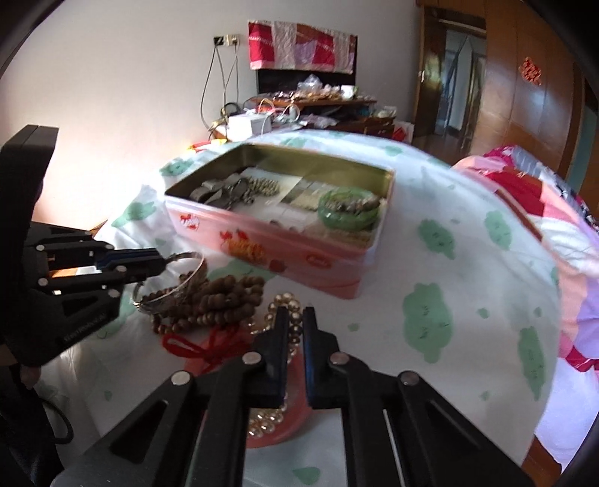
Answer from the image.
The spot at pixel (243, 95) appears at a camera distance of 49.7 inches.
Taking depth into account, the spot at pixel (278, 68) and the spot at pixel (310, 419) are 64.4 inches apart.
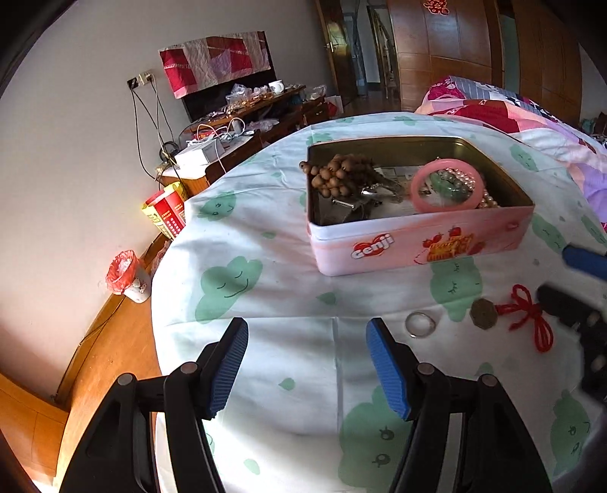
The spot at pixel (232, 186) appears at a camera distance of 11.1 inches.
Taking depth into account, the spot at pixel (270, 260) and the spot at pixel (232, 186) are 6.0 inches apart.
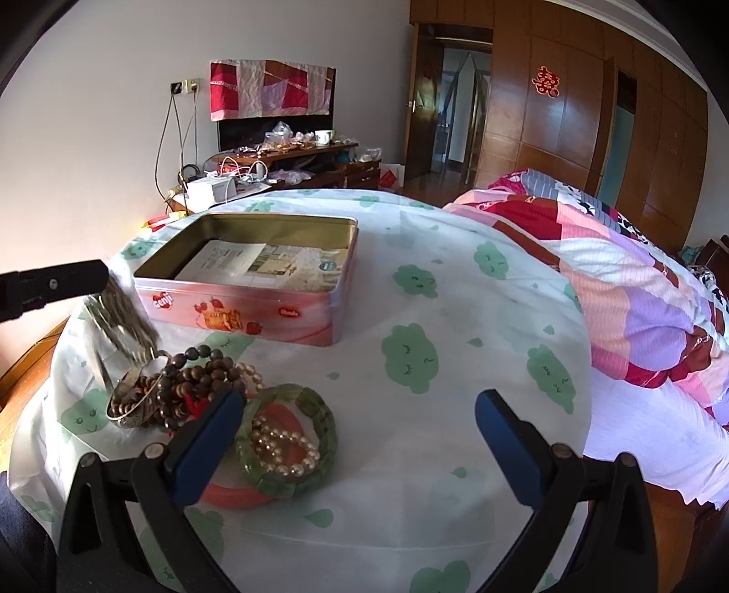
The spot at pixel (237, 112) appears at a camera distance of 43.9 inches.
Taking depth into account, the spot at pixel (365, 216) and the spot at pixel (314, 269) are 6.6 inches apart.
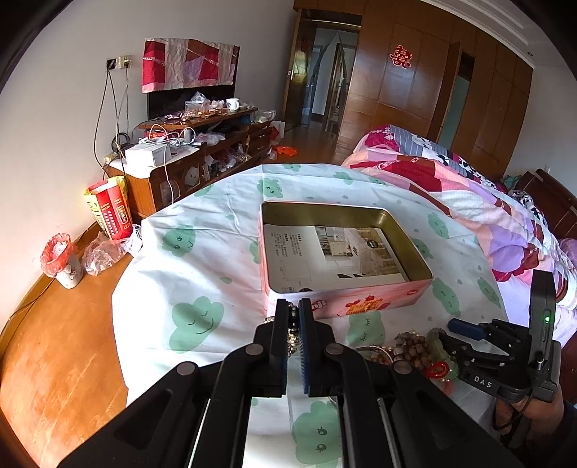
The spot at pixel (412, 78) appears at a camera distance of 75.4 inches.
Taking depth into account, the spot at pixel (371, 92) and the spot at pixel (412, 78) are 25.3 inches apart.
